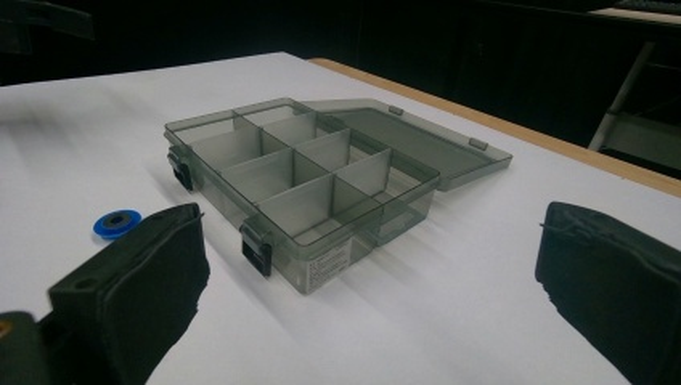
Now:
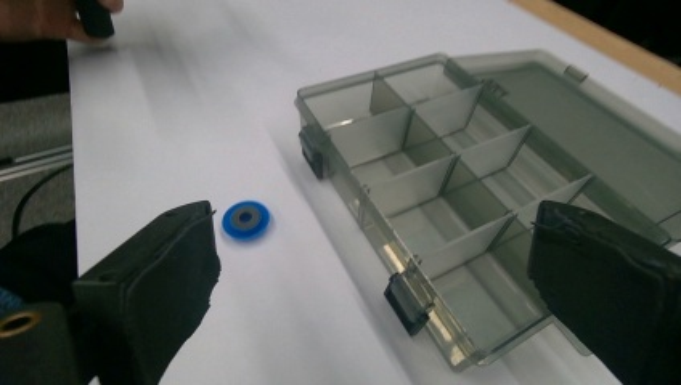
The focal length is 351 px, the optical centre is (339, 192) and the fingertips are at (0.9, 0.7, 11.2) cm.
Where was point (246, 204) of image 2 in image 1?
[118, 212]
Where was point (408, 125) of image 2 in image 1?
[261, 142]
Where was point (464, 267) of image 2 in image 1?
[313, 229]
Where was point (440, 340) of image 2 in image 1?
[287, 270]
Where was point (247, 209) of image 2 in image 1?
[119, 214]
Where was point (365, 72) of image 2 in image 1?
[224, 111]
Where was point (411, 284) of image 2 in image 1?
[252, 226]
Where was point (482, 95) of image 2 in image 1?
[319, 120]
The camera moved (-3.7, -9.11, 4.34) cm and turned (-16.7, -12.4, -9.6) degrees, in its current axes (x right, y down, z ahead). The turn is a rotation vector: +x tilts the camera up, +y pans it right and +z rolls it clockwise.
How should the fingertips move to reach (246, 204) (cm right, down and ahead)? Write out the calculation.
Match in image 1: (118, 212)
Lens distortion: small
With the camera's turn undone = (118, 212) rotated by (16.7, 12.4, 9.6) degrees = (215, 82)
Shift in y = 82 - 204 = -122 px
Pixels from centre = 82 - 192 = -110 px
Depth = (focal length × move down - pixels from centre × move ahead) / shift = (351 × (-9.11) - (-110) × 4.34) / (-122) = (-3197.61 - (-477.4)) / (-122) = -2720.21 / (-122) = 22.3 cm
Right of the camera = (x - centre x) × depth / focal length = (246 - 339) × 22.3 / 351 = -5.9 cm
Down from the camera = (y - centre y) × depth / focal length = (204 - 192) × 22.3 / 351 = 0.8 cm
From the fingertips = (right, down, depth) - fingertips = (-5.9, 0.8, 22.3) - (0.9, 0.7, 11.2) = (-6.8, 0.1, 11.1) cm
Between the fingers? no
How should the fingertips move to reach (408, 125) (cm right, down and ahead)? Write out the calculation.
Match in image 1: (261, 142)
Lens distortion: small
With the camera's turn undone = (261, 142) rotated by (16.7, 12.4, 9.6) degrees = (354, 25)
Shift in y = 25 - 125 = -100 px
Pixels from centre = 25 - 192 = -167 px
Depth = (focal length × move down - pixels from centre × move ahead) / shift = (351 × (-9.11) - (-167) × 4.34) / (-100) = (-3197.61 - (-724.78)) / (-100) = -2472.83 / (-100) = 24.7 cm
Right of the camera = (x - centre x) × depth / focal length = (408 - 339) × 24.7 / 351 = 4.9 cm
Down from the camera = (y - centre y) × depth / focal length = (125 - 192) × 24.7 / 351 = -4.7 cm
From the fingertips = (right, down, depth) - fingertips = (4.9, -4.7, 24.7) - (0.9, 0.7, 11.2) = (4.0, -5.4, 13.5) cm
Between the fingers? no
